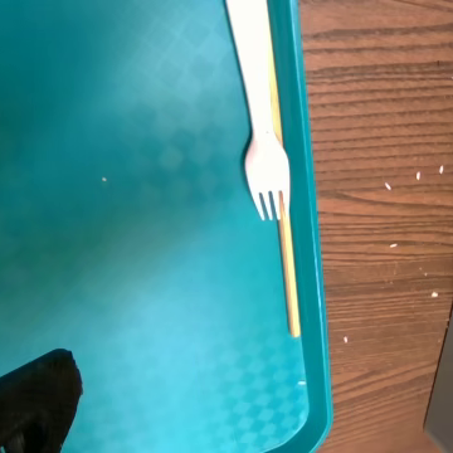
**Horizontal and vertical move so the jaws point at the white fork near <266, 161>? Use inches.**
0.2 inches to the left, 0.1 inches up.

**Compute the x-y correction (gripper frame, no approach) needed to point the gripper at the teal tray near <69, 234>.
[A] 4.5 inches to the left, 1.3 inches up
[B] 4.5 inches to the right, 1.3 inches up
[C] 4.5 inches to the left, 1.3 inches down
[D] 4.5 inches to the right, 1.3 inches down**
C

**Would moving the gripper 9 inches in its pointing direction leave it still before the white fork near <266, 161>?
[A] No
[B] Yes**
A

